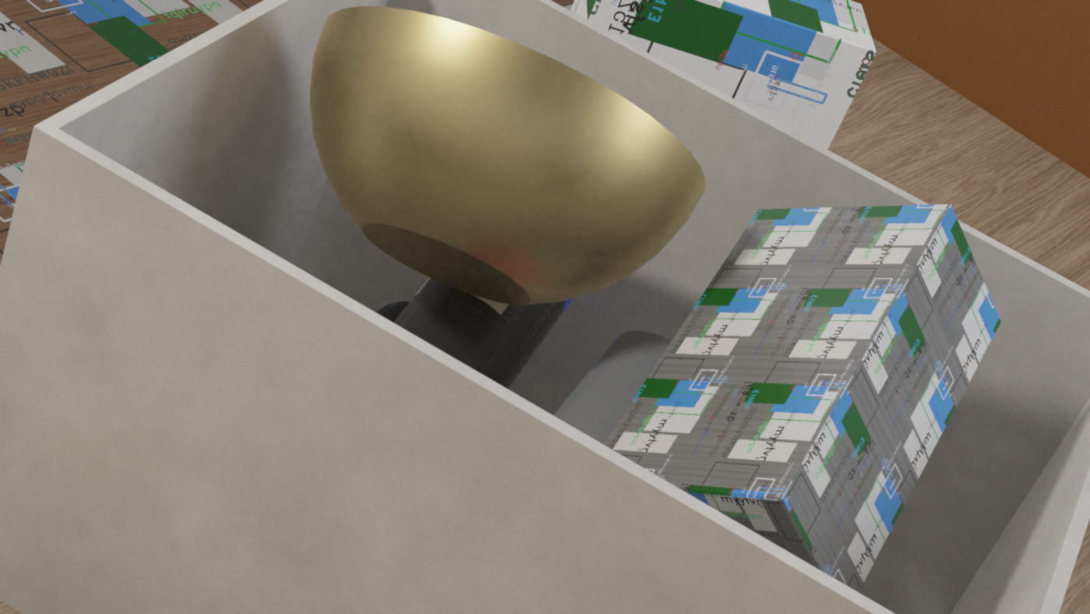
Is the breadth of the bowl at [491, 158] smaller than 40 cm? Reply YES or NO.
YES

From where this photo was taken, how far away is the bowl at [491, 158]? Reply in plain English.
Its depth is about 76.9 cm.

